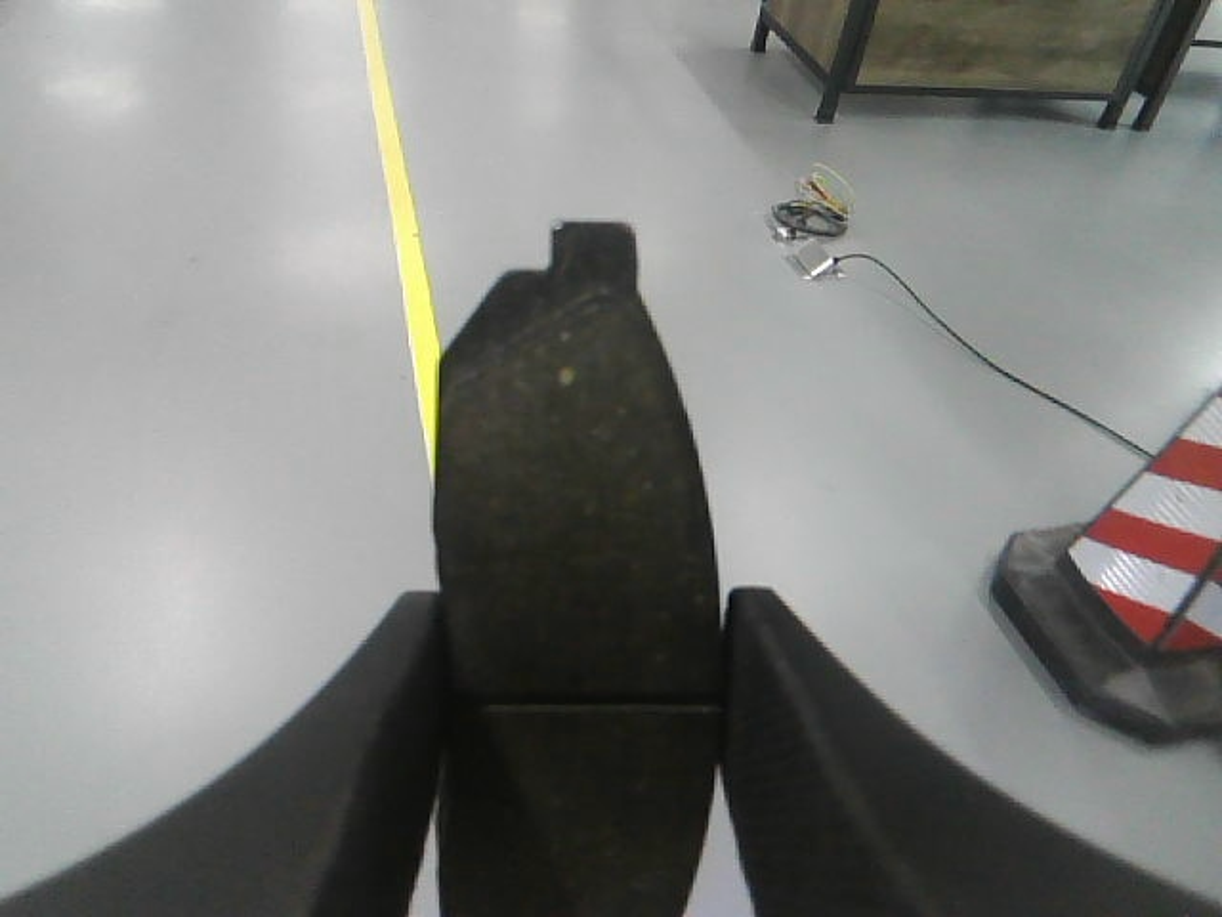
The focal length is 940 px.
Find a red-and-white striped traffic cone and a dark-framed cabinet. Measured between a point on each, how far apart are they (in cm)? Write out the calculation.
Red-and-white striped traffic cone: at (1146, 575), depth ≈ 134.9 cm
Dark-framed cabinet: at (953, 41), depth ≈ 297.1 cm
Offset in the image plane ≈ 145.2 cm
Depth offset = 297.1 - 134.9 = 162.2 cm
Distance = sqrt(offset in the image plane^2 + depth offset^2) = sqrt(145.2^2 + 162.2^2) = 217.7 cm
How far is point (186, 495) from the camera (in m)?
1.493
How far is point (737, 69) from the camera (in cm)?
333.6
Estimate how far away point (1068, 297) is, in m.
2.339
